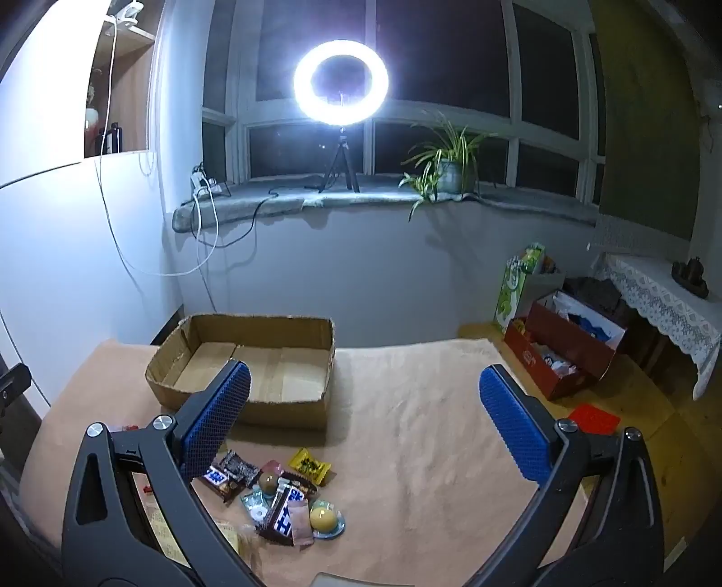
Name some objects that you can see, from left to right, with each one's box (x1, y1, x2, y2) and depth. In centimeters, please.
1. cardboard box: [146, 314, 335, 429]; 41.4 cm
2. white power strip: [191, 172, 222, 198]; 82.3 cm
3. chocolate bar: [201, 464, 243, 503]; 20.3 cm
4. chocolate bar: [218, 451, 260, 488]; 23.2 cm
5. round yellow candy: [258, 472, 278, 495]; 22.2 cm
6. chocolate bar: [278, 471, 318, 497]; 22.1 cm
7. yellow candy packet: [288, 448, 331, 485]; 25.7 cm
8. ring light: [294, 40, 389, 126]; 66.8 cm
9. round yellow candy: [310, 507, 338, 533]; 18.7 cm
10. green potted plant: [399, 161, 439, 222]; 65.5 cm
11. green potted plant: [402, 114, 487, 194]; 67.7 cm
12. cardboard box: [504, 323, 595, 400]; 57.9 cm
13. cardboard box: [526, 291, 626, 379]; 54.0 cm

